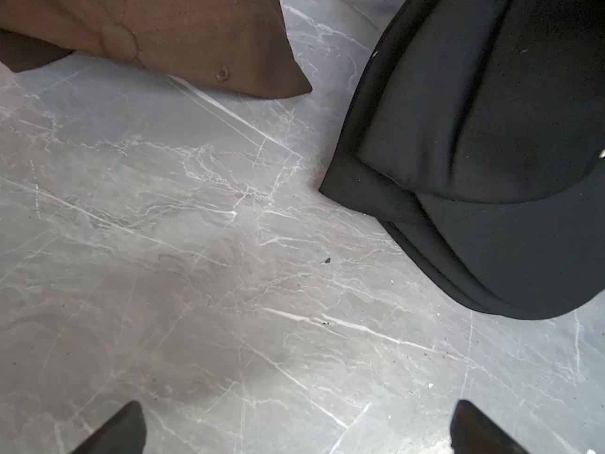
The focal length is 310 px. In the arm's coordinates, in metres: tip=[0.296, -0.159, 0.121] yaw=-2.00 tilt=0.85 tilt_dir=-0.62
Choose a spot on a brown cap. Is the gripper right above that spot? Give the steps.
Brown cap: at (191, 22)
Where the gripper would land: (265, 391)
Error right in the image ≈ -0.054 m
Error up in the image ≈ 0.179 m
Image right, in the arm's axes = (cos(yaw), sin(yaw)) = (cos(-2.00), sin(-2.00)) = (-0.416, -0.909)
Image up, in the arm's axes = (-sin(yaw), cos(yaw)) = (0.909, -0.416)
Move = error right · image right + error up · image up = -0.054 · (-0.416, -0.909) + 0.179 · (0.909, -0.416) = (0.185, -0.025) m
Goal = tip + move = (0.296, -0.159) + (0.185, -0.025) = (0.481, -0.184) m
Length of the move = √(0.185² + (-0.025)²) = 0.187 m
Lined up (within 0.02 m)? 0.187 ≥ 0.02, so no
